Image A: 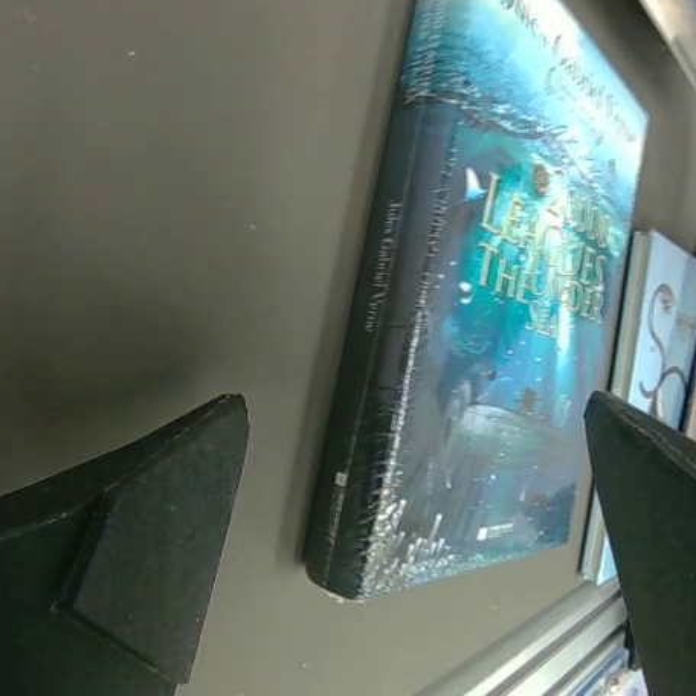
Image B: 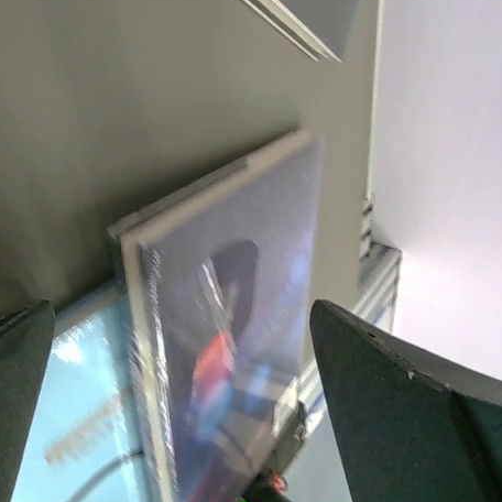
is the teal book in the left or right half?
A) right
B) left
B
